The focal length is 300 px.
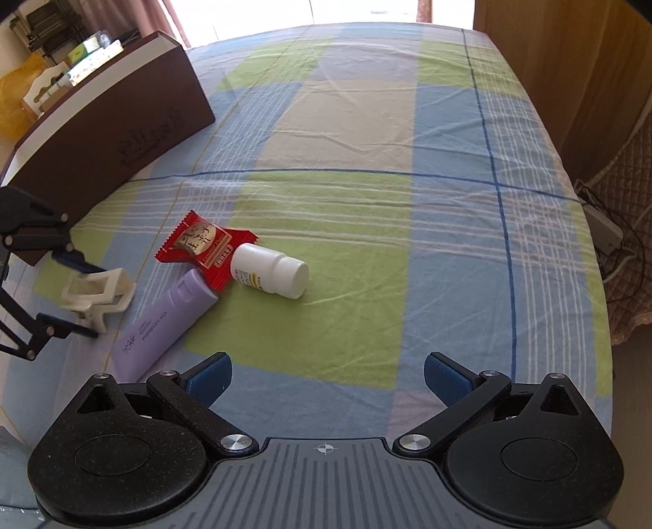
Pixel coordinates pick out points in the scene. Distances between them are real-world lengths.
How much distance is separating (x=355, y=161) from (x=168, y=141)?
0.240 meters

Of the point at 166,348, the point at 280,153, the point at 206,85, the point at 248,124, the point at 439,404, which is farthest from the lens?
the point at 206,85

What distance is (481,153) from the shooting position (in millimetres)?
244

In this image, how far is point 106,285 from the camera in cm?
21.2

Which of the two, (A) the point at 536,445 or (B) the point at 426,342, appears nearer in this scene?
(A) the point at 536,445

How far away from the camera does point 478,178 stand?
232 mm

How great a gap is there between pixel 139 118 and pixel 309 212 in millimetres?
245

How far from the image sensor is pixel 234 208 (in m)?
0.256

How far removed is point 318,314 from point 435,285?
0.081m

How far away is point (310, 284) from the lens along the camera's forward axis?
0.212 meters

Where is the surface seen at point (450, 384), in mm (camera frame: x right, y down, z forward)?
(45, 36, 98)

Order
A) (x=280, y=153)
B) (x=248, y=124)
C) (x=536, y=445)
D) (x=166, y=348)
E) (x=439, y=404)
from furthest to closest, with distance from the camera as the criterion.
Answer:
(x=248, y=124)
(x=280, y=153)
(x=166, y=348)
(x=439, y=404)
(x=536, y=445)

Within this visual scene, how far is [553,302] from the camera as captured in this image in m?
0.176

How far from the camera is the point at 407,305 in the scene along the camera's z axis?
0.195 meters

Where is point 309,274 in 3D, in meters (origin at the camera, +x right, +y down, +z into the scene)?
(-0.011, -0.006, 0.216)

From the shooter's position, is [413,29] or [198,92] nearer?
[198,92]

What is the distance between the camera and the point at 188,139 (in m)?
0.326

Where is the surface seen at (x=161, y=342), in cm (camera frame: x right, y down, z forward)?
(-11.6, 4.3, 19.5)

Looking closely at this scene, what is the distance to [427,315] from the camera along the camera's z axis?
19.0 centimetres

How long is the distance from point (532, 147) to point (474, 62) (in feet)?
0.678

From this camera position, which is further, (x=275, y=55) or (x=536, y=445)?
(x=275, y=55)

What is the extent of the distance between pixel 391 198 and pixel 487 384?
7.27 inches

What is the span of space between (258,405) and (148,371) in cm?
9.6
